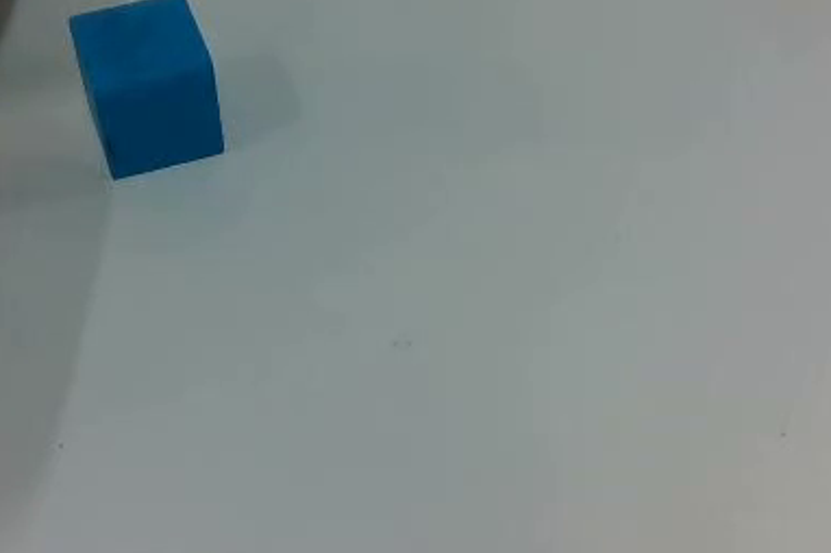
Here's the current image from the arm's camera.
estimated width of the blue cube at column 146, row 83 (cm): 5.1
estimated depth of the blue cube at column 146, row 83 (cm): 51.5
